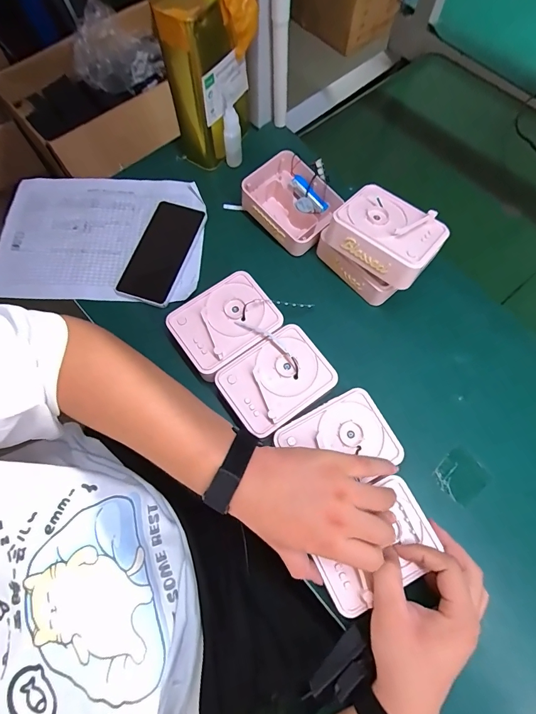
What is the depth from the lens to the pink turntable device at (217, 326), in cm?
46.2
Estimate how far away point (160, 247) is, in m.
0.511
